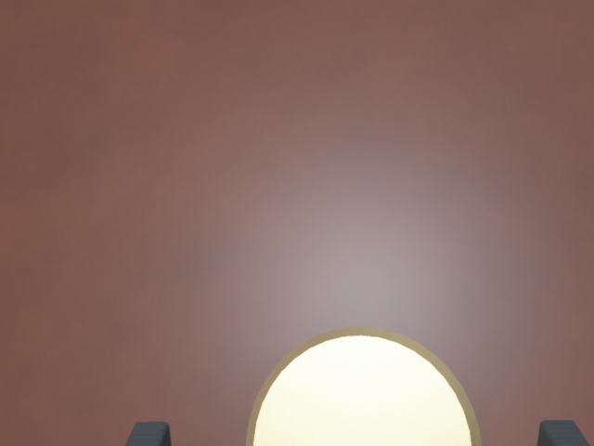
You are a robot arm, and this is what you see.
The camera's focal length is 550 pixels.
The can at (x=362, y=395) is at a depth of 198 mm.
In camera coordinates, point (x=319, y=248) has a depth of 255 mm.
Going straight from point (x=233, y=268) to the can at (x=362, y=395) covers 90 mm.
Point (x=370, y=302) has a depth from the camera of 243 mm.
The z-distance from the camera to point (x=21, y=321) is 269 mm.
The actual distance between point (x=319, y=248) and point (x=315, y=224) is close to 12 mm.
